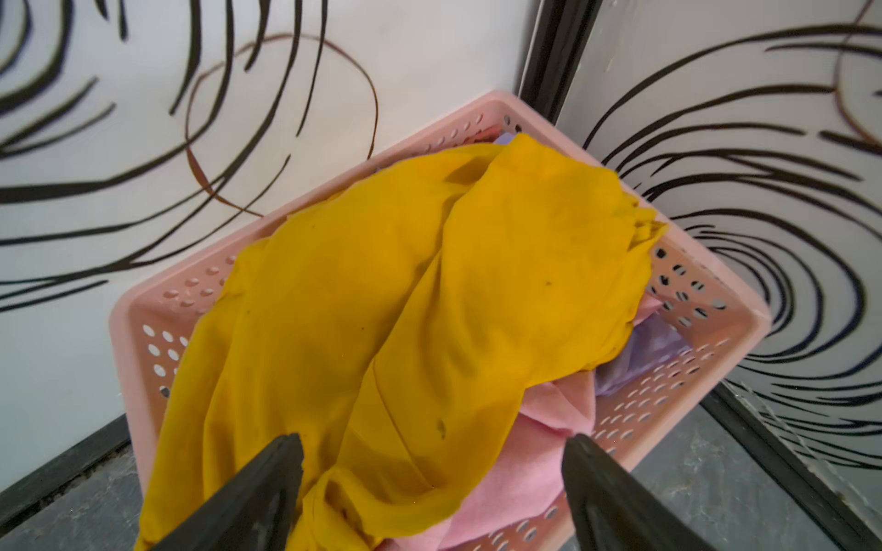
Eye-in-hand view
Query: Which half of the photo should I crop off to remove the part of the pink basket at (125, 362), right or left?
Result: left
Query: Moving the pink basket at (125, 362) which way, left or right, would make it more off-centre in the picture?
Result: left
